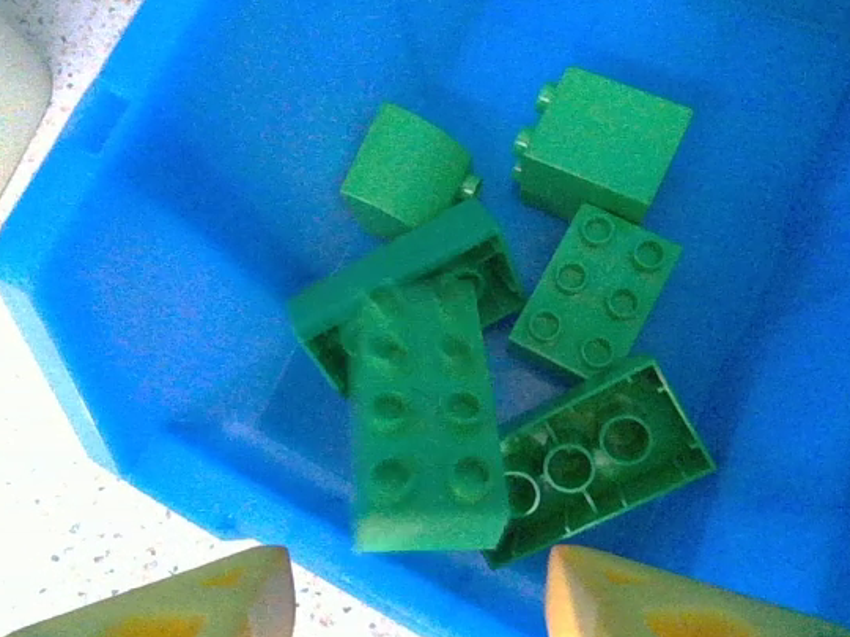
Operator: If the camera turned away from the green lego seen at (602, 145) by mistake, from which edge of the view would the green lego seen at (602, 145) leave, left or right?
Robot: right
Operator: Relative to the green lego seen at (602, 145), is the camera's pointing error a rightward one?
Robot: no
